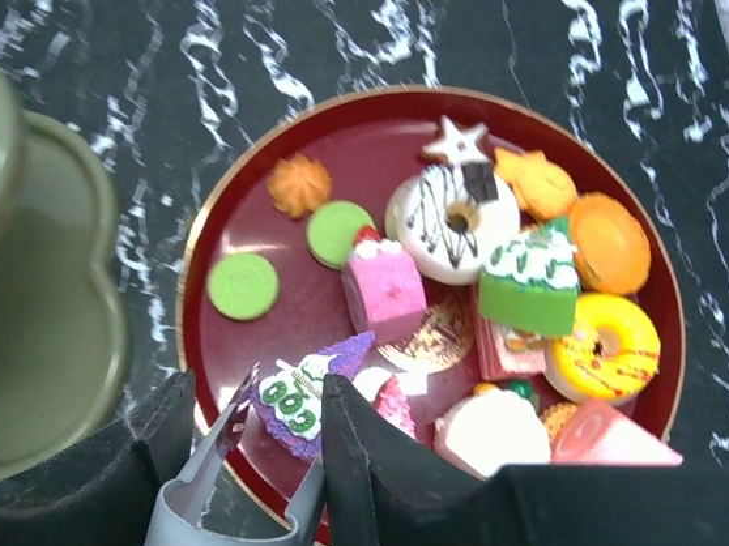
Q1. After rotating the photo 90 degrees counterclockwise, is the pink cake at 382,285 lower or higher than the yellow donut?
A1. Lower.

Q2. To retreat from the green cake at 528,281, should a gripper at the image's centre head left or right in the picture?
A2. Left.

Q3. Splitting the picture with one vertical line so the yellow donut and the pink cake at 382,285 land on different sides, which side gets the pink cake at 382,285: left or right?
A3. Left.

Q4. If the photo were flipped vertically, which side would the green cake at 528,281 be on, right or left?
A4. Right.

